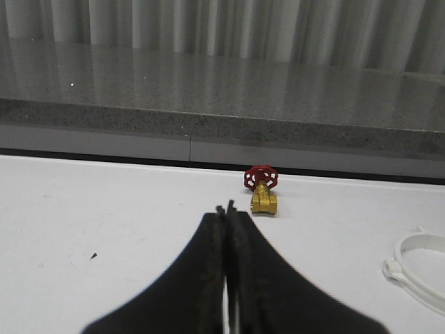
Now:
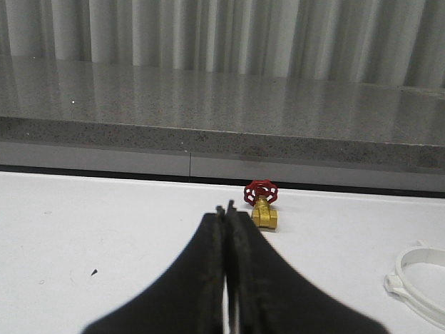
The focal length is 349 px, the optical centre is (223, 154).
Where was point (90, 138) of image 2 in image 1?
[89, 122]
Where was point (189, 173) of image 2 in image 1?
[189, 158]
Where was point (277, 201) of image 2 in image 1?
[277, 186]
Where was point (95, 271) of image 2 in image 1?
[95, 255]
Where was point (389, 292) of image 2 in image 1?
[388, 278]
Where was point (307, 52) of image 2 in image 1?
[309, 36]
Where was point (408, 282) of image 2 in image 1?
[407, 268]
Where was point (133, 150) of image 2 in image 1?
[133, 134]
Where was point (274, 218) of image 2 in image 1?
[274, 203]
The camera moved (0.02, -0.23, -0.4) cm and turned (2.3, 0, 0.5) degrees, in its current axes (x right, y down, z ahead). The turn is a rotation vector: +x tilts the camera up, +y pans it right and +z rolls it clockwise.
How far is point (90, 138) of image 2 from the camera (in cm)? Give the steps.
Same point in image 1: (89, 122)
Lens distortion: small
Without the rotation = (89, 122) rotated by (-2.3, 0, -0.5) degrees = (89, 137)
Shift in x = 89 − 90 = -1 px, too small to triangulate
Depth by eye ≈ 57.6 cm
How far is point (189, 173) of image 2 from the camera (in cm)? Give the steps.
Same point in image 1: (189, 158)
Lens distortion: small
Without the rotation = (189, 158) rotated by (-2.3, 0, -0.5) degrees = (189, 172)
Shift in y = 172 − 173 = -1 px, too small to triangulate
Depth by eye ≈ 60.6 cm
